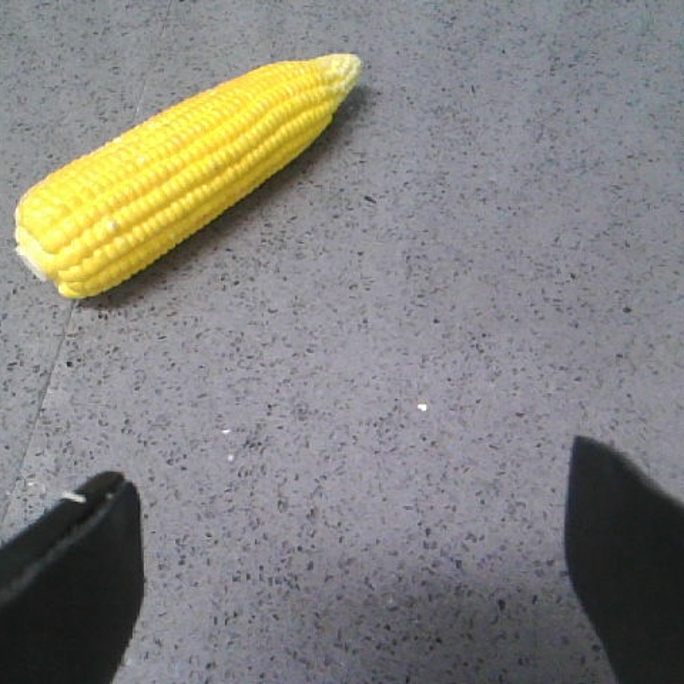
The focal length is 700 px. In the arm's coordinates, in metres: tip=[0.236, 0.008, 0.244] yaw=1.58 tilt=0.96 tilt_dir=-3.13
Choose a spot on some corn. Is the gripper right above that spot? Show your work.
Corn: at (110, 213)
Spot straight below the gripper: (366, 661)
Offset right in the image ≈ -0.094 m
Offset up in the image ≈ 0.151 m
Image right, in the arm's axes = (cos(yaw), sin(yaw)) = (cos(1.58), sin(1.58)) = (-0.009, 1.000)
Image up, in the arm's axes = (-sin(yaw), cos(yaw)) = (-1.000, -0.009)
Move = offset right × image right + offset up × image up = -0.094 × (-0.009, 1.000) + 0.151 × (-1.000, -0.009) = (-0.150, -0.095) m
New position = tip + move = (0.236, 0.008) + (-0.150, -0.095) = (0.086, -0.087) m
Distance to move = √((-0.150)² + (-0.095)²) = 0.178 m
Lined up (within 0.02 m)? 0.178 ≥ 0.02, so no
